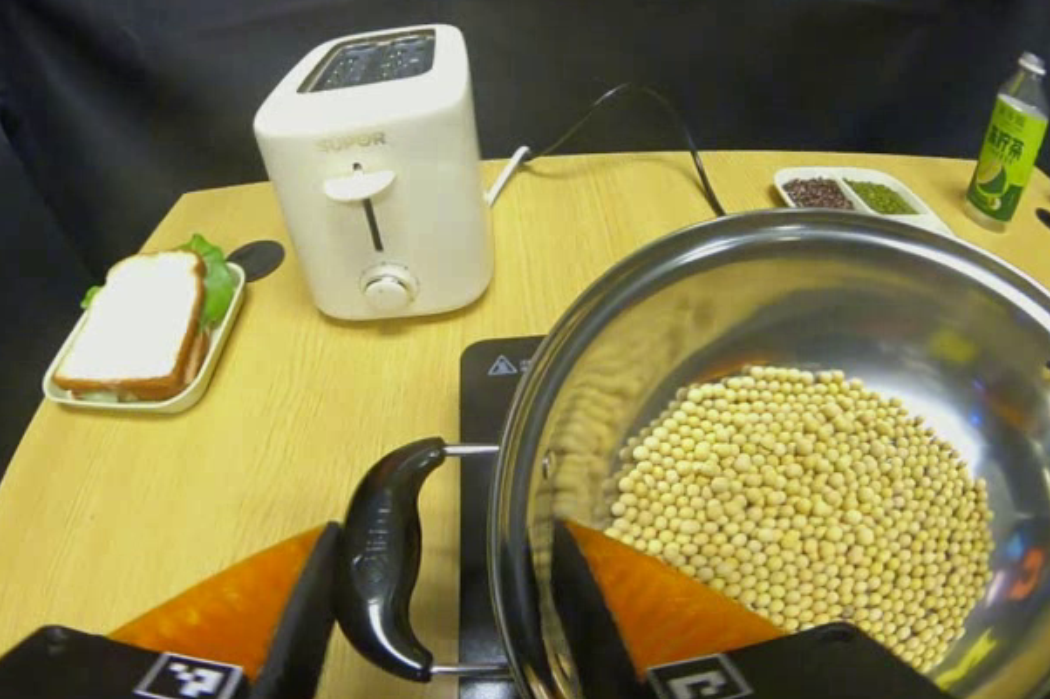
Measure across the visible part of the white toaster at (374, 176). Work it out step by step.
True size ≈ 10.9 cm
Edges: (277, 191), (480, 161)
Size in pixels = √((480 − 277)² + (191 − 161)²) = 205 px
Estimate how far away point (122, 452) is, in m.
0.275
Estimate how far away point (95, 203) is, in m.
0.563
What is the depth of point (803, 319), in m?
0.201
